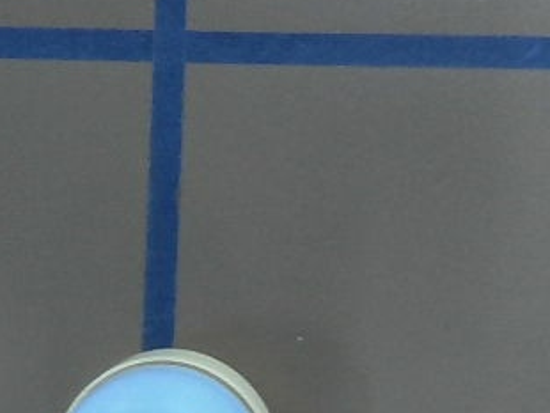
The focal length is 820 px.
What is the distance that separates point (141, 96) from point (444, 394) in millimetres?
127

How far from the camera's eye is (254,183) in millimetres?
246

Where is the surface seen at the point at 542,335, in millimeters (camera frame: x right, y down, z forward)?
(77, 38, 239)

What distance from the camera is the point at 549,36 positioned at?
9.53 inches

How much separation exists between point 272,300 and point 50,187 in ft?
0.25

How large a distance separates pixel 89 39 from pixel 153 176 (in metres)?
0.05

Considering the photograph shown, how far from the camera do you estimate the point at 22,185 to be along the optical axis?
0.823ft

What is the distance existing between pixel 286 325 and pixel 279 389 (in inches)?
0.74

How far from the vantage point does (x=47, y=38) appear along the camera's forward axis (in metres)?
0.25

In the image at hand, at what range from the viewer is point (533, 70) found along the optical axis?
0.24 metres

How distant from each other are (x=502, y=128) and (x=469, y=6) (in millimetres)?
38

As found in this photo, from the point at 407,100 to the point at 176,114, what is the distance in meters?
0.07

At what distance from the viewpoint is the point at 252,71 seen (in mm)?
248

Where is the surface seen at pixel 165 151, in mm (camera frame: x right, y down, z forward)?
(-33, -17, 248)

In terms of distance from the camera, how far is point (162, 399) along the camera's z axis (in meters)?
0.21

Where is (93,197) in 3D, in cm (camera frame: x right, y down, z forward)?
(-5.5, -0.3, 24.9)

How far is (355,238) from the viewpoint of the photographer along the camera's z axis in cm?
24.4

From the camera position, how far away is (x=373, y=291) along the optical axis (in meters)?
0.24
